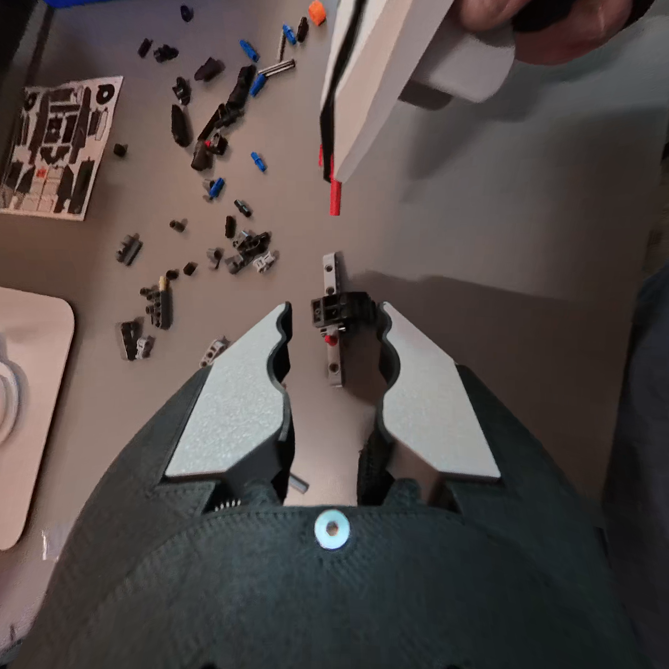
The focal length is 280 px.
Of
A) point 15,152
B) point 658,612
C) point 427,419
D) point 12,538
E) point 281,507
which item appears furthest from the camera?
point 15,152

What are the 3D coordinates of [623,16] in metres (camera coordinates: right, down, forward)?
(0.112, -0.123, 0.108)

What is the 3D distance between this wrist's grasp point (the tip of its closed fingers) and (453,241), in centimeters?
8.3

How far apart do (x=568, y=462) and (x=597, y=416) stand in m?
0.026

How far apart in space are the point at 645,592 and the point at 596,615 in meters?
0.133

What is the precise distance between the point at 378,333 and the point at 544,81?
18.1 cm

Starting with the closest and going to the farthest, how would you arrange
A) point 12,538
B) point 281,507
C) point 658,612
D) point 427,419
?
point 281,507 → point 427,419 → point 658,612 → point 12,538

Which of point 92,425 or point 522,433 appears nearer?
point 522,433

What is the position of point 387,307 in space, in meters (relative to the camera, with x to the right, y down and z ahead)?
(0.024, -0.012, 0.124)

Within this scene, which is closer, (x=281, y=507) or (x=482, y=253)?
(x=281, y=507)

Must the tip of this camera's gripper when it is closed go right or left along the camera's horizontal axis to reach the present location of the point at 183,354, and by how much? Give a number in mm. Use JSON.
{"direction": "left", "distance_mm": 117}

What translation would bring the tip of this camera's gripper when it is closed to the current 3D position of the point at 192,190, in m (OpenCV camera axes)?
(-0.119, -0.105, 0.083)

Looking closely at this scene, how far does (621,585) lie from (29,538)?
417 mm

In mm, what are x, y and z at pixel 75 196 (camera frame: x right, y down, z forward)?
(-258, -138, 280)

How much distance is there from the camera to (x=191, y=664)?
1.43 inches

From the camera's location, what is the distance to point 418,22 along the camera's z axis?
82mm

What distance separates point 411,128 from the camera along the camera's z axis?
0.184m

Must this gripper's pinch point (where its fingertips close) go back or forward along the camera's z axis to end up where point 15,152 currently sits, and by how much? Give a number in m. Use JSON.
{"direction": "forward", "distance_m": 0.172}

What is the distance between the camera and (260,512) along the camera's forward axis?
0.168ft

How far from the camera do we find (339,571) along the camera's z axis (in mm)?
44

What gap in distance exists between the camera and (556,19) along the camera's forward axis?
0.094m

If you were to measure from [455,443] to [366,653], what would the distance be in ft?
0.140

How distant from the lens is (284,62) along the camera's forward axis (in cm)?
21.4

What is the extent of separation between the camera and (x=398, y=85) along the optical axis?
0.092 m

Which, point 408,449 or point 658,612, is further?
point 658,612

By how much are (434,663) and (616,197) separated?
8.12 inches

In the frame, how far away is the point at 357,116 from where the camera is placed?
0.323ft
